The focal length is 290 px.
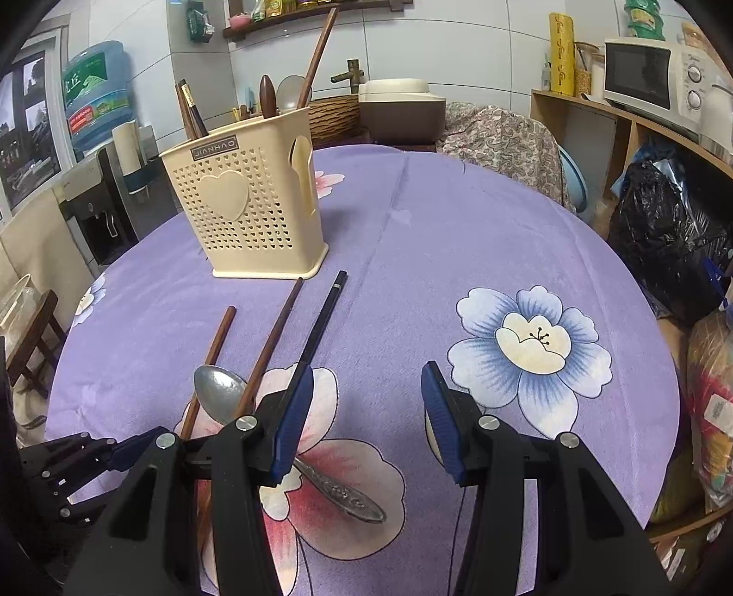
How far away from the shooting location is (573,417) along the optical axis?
14.1cm

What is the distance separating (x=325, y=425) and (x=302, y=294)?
129 mm

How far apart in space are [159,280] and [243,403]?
0.253 m

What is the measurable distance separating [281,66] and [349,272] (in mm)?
1159

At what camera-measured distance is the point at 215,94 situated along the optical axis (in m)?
0.801

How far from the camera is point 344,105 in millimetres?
690

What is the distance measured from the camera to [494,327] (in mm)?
208

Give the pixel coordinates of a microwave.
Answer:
(645, 76)

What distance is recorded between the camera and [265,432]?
3.03 inches

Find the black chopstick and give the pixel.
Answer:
(326, 312)

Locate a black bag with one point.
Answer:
[668,238]

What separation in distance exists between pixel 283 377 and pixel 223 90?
124.2 cm

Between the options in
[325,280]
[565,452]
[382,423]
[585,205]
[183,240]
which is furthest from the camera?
[585,205]

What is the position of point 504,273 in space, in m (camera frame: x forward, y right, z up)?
(0.253, 0.134, 0.023)

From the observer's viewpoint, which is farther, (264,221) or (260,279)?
(260,279)

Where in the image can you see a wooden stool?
[34, 335]

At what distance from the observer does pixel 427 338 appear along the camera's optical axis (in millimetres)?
209

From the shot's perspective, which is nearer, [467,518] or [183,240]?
[467,518]

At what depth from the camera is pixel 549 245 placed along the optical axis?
27.8 centimetres

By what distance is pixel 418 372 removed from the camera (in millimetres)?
188

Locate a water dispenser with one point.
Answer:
(99,136)

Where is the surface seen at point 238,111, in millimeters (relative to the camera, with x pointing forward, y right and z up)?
(946, -554, 802)
